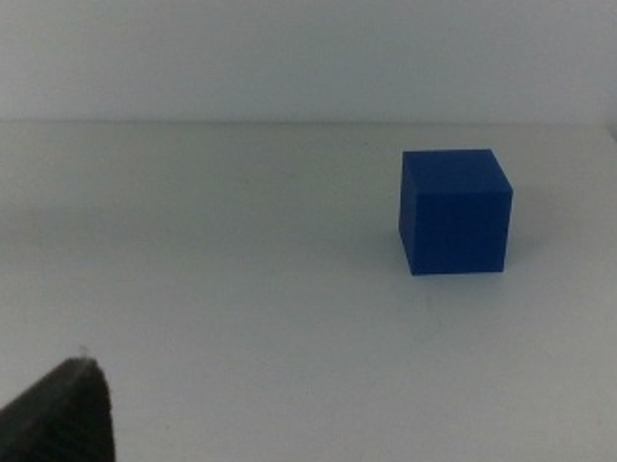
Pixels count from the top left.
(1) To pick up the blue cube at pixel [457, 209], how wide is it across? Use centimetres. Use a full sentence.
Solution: Width-wise, the blue cube at pixel [457, 209] comes in at 5.8 cm.
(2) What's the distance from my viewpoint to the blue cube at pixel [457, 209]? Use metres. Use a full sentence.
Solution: In camera coordinates, the blue cube at pixel [457, 209] has a depth of 0.452 m.
